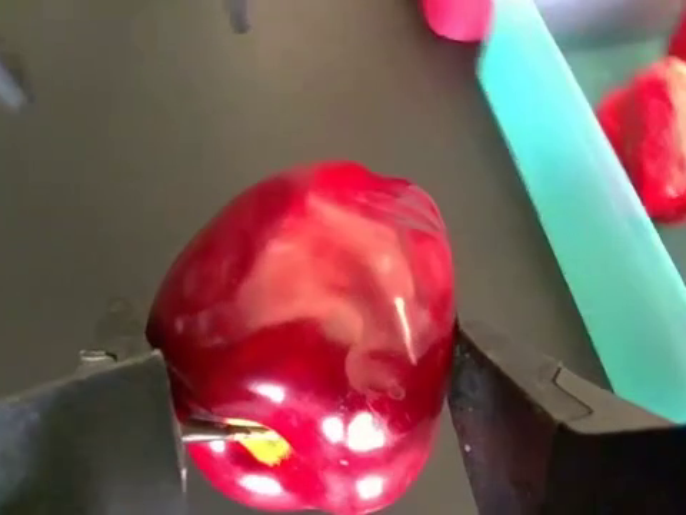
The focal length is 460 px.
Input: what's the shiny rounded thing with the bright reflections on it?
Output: An apple, possibly a fake one
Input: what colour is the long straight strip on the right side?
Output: Teal
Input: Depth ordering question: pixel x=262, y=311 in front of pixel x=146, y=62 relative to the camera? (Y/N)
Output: Y
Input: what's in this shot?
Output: A glossy red apple sits between two dark gripper fingers over a grey surface, with a teal strip and some blurry red items at the upper right.
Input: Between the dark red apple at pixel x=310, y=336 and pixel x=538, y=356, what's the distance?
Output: About 0.040 metres
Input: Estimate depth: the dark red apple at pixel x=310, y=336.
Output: About 0.082 metres
